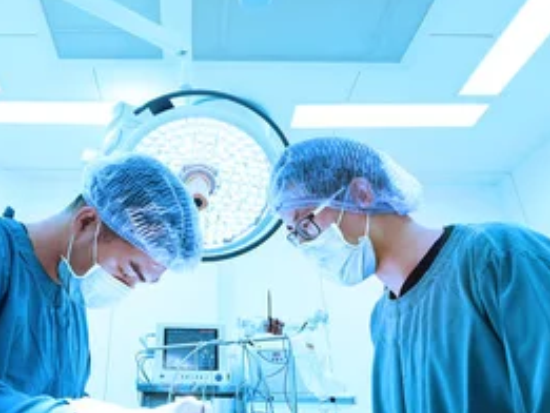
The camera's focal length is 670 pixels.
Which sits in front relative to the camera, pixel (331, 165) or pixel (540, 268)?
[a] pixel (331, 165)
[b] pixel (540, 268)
[b] pixel (540, 268)
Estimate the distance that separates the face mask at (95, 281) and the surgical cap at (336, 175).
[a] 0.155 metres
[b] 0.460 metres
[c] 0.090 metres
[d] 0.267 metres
[b] 0.460 metres
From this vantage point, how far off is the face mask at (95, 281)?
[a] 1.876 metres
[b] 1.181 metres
[b] 1.181 metres
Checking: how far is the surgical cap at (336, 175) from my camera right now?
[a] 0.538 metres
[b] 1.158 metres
[b] 1.158 metres
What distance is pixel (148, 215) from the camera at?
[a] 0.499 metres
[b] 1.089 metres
[b] 1.089 metres
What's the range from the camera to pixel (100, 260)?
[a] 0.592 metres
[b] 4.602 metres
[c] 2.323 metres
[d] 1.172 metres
[d] 1.172 metres
